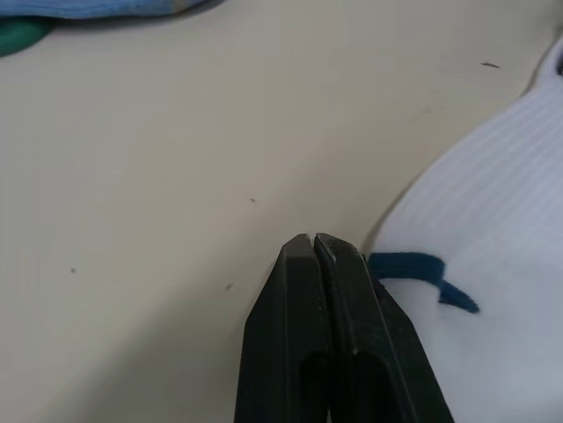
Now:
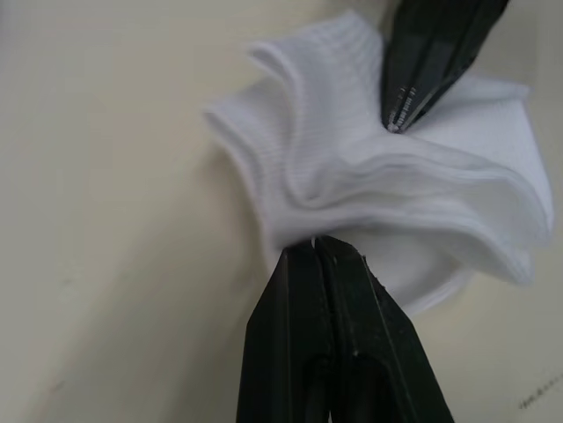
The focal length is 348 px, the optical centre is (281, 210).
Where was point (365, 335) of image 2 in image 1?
on the gripper
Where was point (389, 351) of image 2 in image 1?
on the gripper
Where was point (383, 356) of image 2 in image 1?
on the gripper
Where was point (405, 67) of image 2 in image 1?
out of view
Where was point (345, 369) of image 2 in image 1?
on the gripper
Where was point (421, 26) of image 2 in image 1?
out of view
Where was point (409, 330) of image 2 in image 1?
on the gripper
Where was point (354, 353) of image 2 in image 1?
on the gripper
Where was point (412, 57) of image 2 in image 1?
out of view
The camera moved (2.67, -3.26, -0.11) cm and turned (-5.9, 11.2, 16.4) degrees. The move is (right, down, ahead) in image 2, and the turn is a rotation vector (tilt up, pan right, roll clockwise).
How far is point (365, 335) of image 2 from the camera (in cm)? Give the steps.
Same point in image 1: it moves with the camera, so can't triangulate
Depth by eye ~ 5.9 cm
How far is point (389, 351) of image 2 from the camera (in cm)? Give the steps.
Same point in image 1: it moves with the camera, so can't triangulate
Depth by eye ~ 5.7 cm
